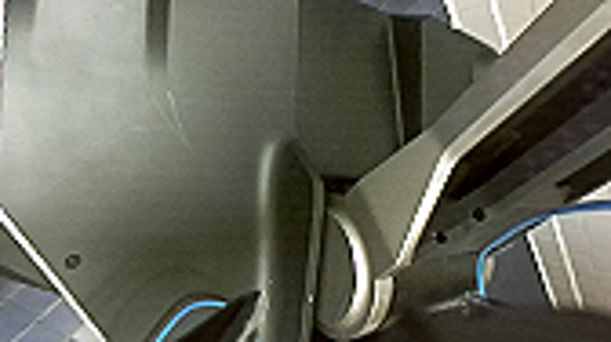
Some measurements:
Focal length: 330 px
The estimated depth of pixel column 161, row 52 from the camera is 253 mm.
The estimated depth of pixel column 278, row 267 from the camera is 295 mm.
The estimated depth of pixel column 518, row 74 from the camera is 188 mm.
